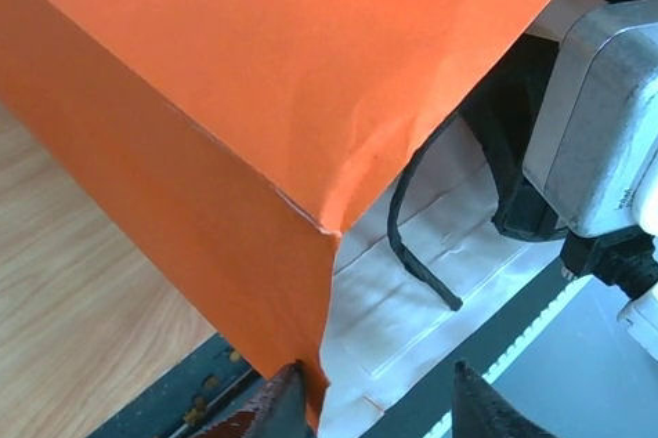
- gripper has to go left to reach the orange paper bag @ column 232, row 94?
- Yes.
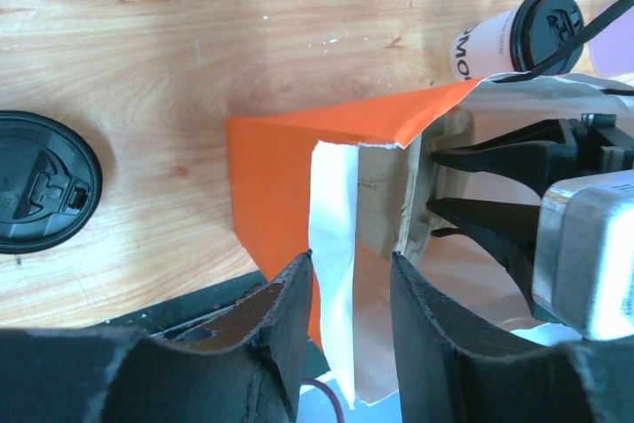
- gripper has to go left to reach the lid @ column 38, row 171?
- Yes.
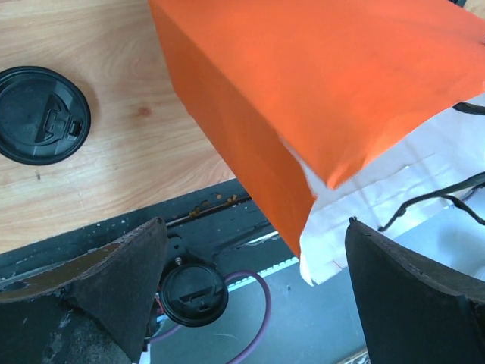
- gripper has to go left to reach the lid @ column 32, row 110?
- Yes.
